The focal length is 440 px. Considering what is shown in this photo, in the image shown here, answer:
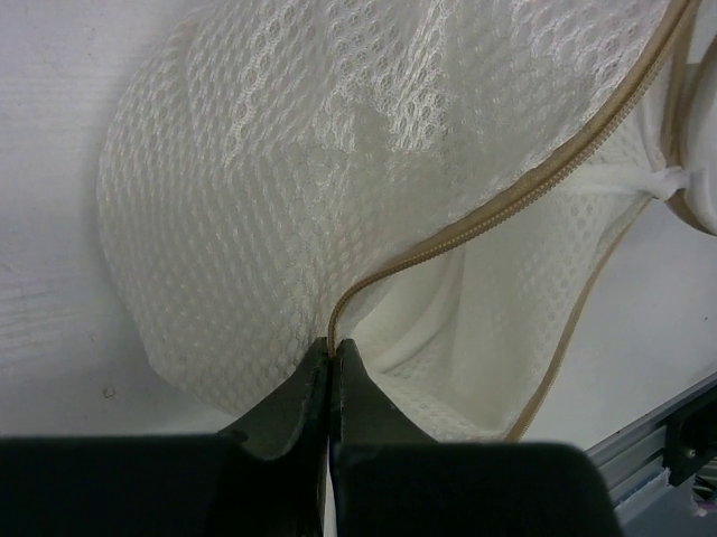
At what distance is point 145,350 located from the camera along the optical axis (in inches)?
6.12

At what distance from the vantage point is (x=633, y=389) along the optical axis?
0.34m

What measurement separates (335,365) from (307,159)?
0.241 ft

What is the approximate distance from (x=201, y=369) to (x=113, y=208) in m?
0.06

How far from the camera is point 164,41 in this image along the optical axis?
0.466ft

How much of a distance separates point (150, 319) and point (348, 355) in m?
0.08

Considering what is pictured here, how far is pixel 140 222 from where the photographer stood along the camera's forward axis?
0.15 m

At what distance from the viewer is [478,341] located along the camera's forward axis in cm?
20.3

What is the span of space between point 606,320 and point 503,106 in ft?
0.75

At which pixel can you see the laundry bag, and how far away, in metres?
[280, 168], 0.149 metres

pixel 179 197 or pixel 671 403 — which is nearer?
pixel 179 197

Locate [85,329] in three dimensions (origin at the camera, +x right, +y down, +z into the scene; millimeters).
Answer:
(-94, 19, 145)

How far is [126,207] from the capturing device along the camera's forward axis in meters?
0.15

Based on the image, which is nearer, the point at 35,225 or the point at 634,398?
the point at 35,225

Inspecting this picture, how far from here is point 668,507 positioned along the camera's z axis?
1.335 feet

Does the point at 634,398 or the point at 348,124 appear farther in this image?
the point at 634,398

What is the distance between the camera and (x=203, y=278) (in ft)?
0.49

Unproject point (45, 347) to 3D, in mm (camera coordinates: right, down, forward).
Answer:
(-104, 24, 140)
